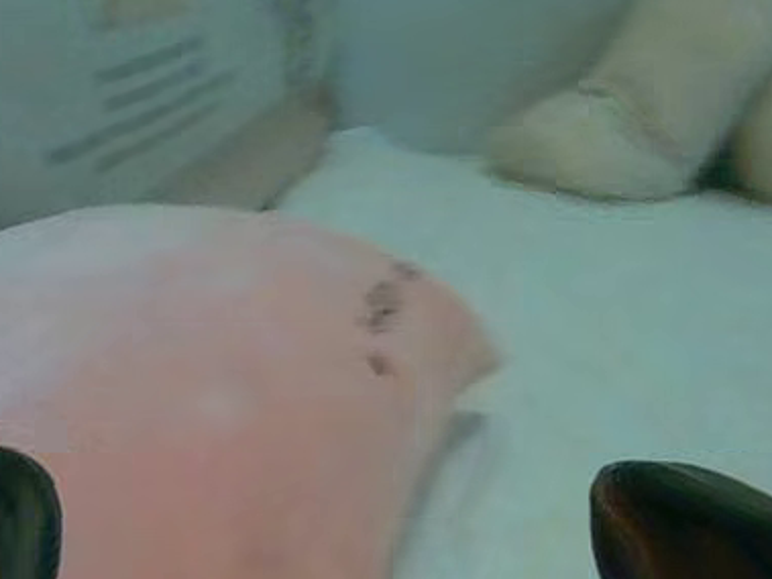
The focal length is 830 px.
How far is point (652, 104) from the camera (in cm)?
96.4
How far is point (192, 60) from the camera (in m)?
0.767
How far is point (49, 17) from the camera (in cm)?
53.3
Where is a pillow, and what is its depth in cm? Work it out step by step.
Pixel: (707, 31)
Opposite edges: (627, 18), (730, 125)
Size in the image = √((730 - 627)² + (125 - 18)²) = 149 px
Physical size ≈ 18.5 cm
Depth = focal length × physical size / size in the image = 830 × 18.5 / 149 = 103.1 cm
